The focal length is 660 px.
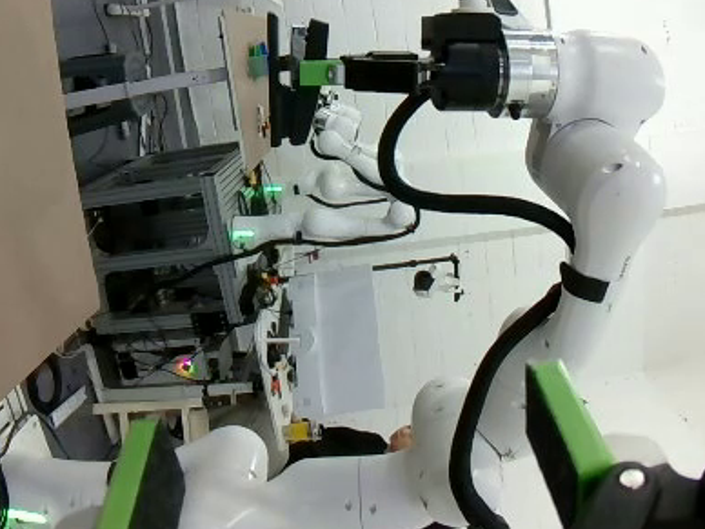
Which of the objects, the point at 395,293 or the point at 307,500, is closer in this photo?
the point at 307,500

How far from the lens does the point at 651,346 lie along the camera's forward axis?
4032 mm

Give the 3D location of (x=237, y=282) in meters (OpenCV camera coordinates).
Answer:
(-0.440, 0.072, 2.500)

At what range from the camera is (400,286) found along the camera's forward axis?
4072mm

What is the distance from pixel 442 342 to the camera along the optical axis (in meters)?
4.173

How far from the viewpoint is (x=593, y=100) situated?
0.574 m

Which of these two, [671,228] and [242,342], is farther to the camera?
[671,228]

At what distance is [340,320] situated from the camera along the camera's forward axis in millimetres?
2622

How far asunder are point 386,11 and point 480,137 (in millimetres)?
916

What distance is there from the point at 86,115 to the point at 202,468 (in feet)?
6.315

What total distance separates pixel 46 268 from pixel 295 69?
0.515m

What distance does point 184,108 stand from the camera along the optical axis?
3.714m

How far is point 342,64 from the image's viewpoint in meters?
0.547

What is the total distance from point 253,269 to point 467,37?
2.109m

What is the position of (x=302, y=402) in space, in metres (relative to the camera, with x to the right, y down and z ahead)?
(-0.203, 0.569, 2.675)

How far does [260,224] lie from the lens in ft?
8.764

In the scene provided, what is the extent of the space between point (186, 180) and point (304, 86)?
196.8 cm

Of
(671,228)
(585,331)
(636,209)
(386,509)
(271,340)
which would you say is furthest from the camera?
(671,228)

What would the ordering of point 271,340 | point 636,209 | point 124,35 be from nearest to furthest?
point 636,209
point 271,340
point 124,35

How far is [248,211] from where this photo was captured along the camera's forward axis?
107.42 inches

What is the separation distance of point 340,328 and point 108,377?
1.105 m

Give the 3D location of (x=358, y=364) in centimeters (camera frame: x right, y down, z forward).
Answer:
(2.6, 39.9, 261.3)

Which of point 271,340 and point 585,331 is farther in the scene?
point 271,340
